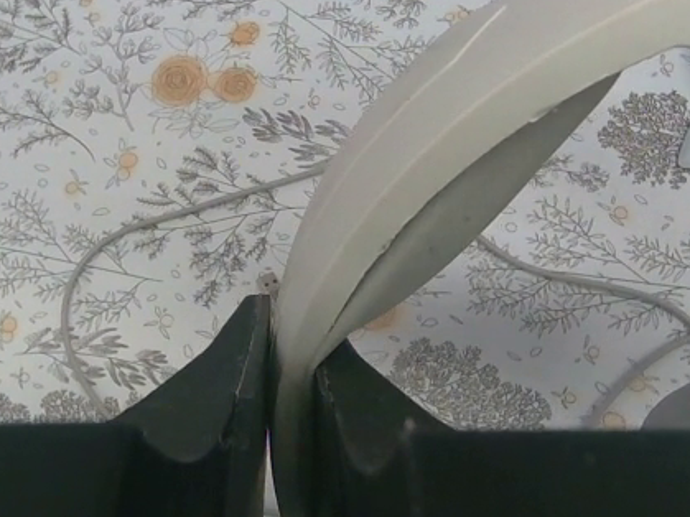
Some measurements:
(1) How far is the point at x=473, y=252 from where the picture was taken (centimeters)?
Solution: 38.7
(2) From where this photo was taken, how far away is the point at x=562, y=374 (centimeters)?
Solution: 36.6
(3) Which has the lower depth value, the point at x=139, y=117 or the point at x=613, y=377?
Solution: point at x=613, y=377
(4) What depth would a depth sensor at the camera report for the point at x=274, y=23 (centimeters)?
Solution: 43.8
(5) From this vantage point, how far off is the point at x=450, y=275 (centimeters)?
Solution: 38.4
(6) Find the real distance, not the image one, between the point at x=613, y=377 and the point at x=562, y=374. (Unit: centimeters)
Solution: 2.6
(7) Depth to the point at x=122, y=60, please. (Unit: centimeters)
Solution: 44.2
